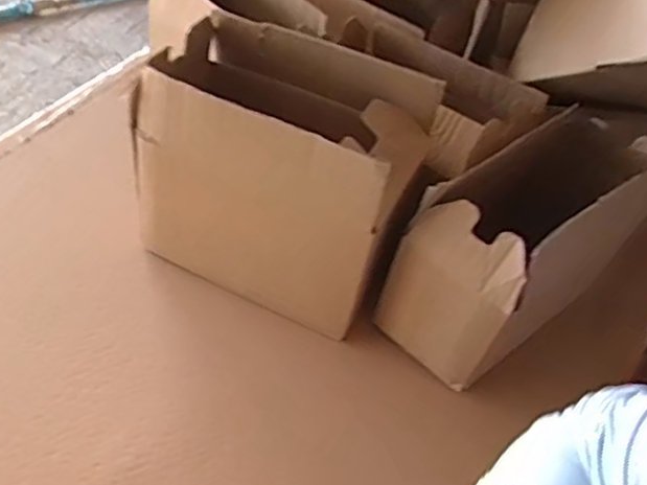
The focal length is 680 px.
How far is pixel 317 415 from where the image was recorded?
61.3 centimetres

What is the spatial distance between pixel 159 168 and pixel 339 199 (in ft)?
0.565

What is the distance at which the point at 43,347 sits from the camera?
1.992 feet

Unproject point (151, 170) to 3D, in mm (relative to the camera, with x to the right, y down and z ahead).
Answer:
(-156, -65, 602)

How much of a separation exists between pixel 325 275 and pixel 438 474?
187mm

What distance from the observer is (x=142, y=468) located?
0.550 meters

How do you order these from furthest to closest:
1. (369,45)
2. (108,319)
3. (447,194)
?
1. (369,45)
2. (108,319)
3. (447,194)

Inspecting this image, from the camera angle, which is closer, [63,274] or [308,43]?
[308,43]

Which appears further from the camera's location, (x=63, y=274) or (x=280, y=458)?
(x=63, y=274)

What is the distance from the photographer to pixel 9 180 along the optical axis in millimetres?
719

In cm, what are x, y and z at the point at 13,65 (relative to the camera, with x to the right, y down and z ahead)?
(-100.8, -57.8, 208.8)

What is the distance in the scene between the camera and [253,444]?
0.585 m

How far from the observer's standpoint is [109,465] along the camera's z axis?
54.5cm

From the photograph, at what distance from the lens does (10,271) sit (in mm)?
653

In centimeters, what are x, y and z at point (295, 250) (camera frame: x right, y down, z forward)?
(-2.6, 0.7, 59.6)

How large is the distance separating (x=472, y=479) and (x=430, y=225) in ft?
0.702

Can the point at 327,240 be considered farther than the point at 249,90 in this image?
No

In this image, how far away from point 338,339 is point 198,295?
143 mm

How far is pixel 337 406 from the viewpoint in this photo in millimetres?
624

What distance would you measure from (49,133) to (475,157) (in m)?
0.480

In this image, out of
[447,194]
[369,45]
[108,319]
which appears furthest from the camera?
[369,45]

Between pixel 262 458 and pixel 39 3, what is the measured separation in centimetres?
221.6

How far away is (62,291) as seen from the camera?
0.656 metres
